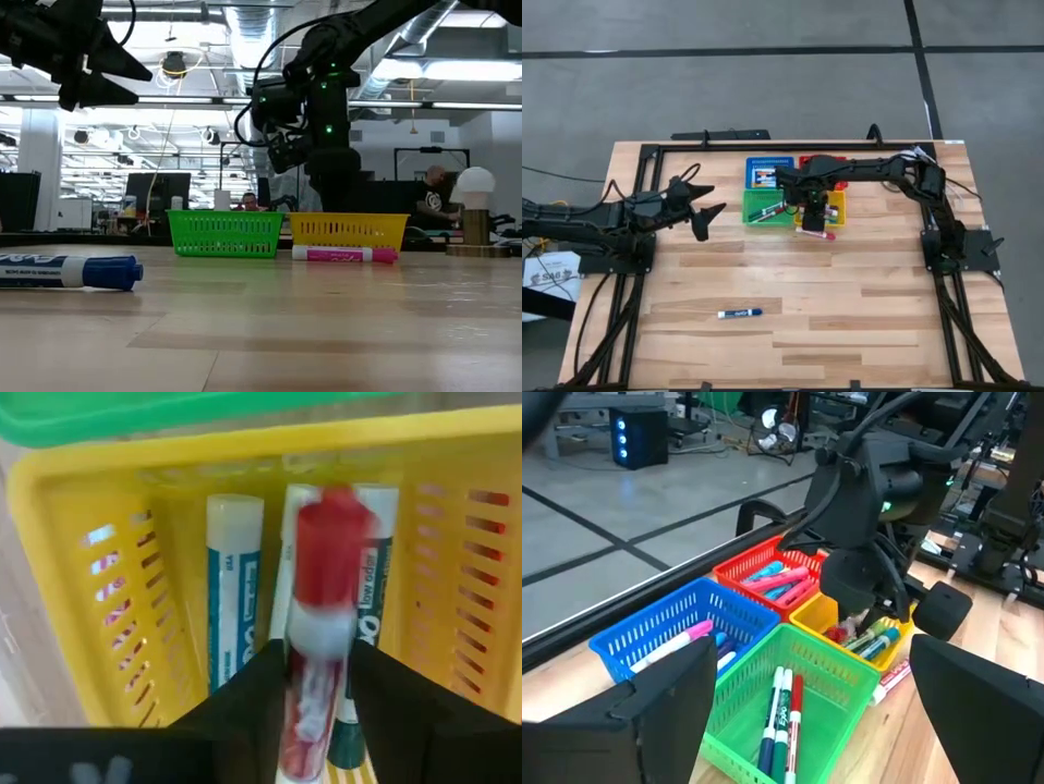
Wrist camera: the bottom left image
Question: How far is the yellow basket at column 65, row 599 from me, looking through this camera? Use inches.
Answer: approx. 3.2in

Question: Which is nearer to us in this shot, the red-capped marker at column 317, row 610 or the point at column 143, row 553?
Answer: the red-capped marker at column 317, row 610

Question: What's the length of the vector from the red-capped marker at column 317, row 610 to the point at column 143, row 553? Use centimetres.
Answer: approx. 6.1cm

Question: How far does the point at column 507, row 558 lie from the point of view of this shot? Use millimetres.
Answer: approx. 86mm

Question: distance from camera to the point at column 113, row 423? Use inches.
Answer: approx. 2.6in

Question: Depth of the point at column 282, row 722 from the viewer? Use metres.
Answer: approx. 0.090m

